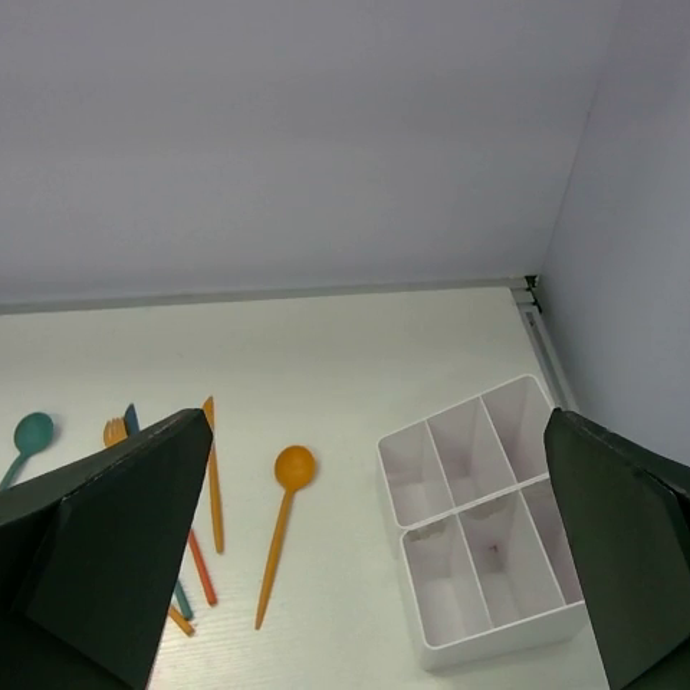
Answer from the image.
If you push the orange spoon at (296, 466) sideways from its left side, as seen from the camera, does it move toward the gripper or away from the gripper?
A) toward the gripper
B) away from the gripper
A)

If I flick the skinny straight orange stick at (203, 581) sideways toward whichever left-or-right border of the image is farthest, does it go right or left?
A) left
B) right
B)

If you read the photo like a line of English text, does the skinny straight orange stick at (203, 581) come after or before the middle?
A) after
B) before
B)

